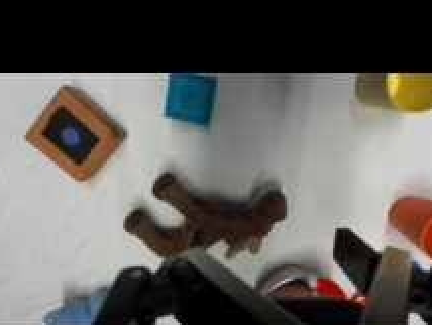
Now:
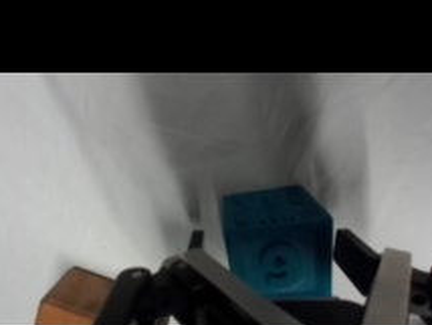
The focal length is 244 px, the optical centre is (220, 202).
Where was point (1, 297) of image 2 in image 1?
[24, 93]
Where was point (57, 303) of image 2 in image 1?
[70, 90]
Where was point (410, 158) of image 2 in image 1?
[267, 89]
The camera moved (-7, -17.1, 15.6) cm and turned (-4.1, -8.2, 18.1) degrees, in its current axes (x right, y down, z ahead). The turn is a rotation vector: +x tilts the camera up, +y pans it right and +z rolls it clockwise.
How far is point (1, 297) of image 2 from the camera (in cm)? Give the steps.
In image 1: (24, 93)
Lens distortion: small
With the camera's turn undone = (24, 93) rotated by (4.1, 8.2, -18.1) degrees = (48, 141)
Parallax in y = 141 - 297 = -156 px
Pixels from centre = 141 - 202 = -61 px
Depth = (focal length * move down - pixels from centre * move ahead) / parallax = (244 * (-17.1) - (-61) * 15.6) / (-156) = (-4172.4 - (-951.6)) / (-156) = -3220.8 / (-156) = 20.6 cm
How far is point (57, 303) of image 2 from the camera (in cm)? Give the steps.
In image 1: (70, 90)
Lens distortion: small
With the camera's turn undone = (70, 90) rotated by (4.1, 8.2, -18.1) degrees = (83, 123)
Parallax in y = 123 - 303 = -180 px
Pixels from centre = 123 - 202 = -79 px
Depth = (focal length * move down - pixels from centre * move ahead) / parallax = (244 * (-17.1) - (-79) * 15.6) / (-180) = (-4172.4 - (-1232.4)) / (-180) = -2940 / (-180) = 16.3 cm
